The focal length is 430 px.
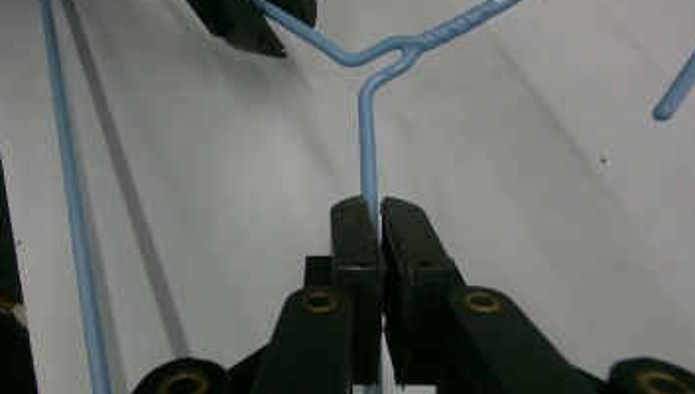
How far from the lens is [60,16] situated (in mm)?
187

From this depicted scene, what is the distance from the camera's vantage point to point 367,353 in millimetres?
76

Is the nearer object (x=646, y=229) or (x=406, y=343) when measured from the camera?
(x=406, y=343)

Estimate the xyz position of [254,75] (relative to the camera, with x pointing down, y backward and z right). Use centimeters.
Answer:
(-5.0, -17.8, -3.9)

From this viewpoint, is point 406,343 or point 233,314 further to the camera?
point 233,314

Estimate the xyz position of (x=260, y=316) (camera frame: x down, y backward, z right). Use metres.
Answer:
(0.039, -0.139, -0.028)

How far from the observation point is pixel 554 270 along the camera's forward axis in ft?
0.490

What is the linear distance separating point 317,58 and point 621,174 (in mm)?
129

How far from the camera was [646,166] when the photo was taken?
0.549ft

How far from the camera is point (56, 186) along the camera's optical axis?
155 mm

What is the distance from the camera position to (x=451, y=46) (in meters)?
0.188

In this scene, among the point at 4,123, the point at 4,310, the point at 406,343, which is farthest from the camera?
the point at 4,310

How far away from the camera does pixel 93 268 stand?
0.470 ft

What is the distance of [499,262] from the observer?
0.492 ft

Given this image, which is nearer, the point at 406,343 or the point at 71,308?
the point at 406,343

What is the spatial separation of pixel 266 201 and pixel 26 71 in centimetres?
11.9

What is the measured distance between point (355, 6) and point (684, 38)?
0.146 m

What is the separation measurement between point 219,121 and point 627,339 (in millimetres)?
164

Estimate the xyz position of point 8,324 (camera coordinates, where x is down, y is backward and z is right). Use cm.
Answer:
(6.5, -21.0, -17.2)

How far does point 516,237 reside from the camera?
154 mm

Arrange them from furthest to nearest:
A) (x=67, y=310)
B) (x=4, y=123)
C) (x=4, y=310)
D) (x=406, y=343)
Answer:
1. (x=4, y=310)
2. (x=4, y=123)
3. (x=67, y=310)
4. (x=406, y=343)

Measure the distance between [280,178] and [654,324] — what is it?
0.137 m

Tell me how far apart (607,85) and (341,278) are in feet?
0.543
